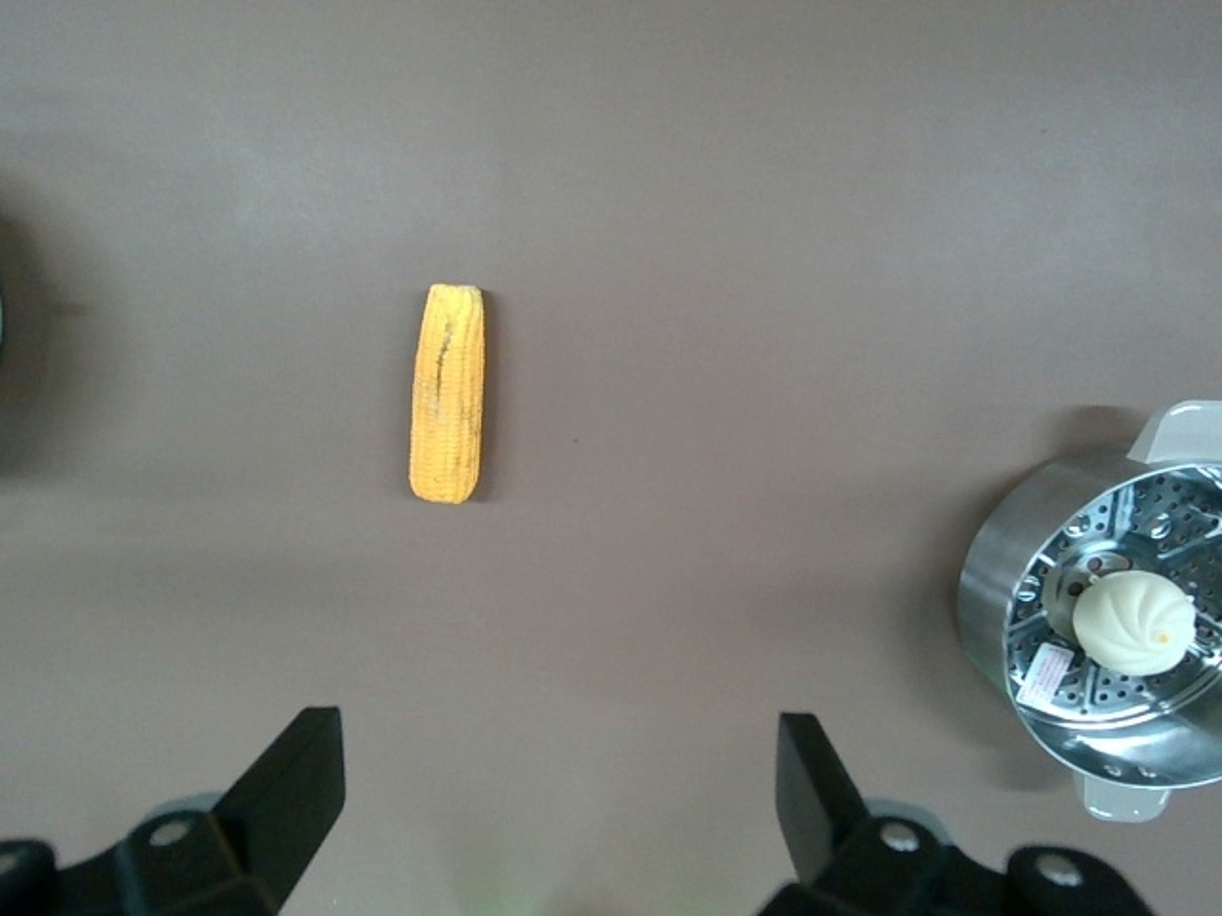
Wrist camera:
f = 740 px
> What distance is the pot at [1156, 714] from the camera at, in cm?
56.4cm
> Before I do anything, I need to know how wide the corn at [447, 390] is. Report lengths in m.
0.047m
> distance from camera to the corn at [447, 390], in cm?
50.8cm
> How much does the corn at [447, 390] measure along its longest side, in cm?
15.1cm
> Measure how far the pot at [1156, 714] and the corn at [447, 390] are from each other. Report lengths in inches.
23.2in
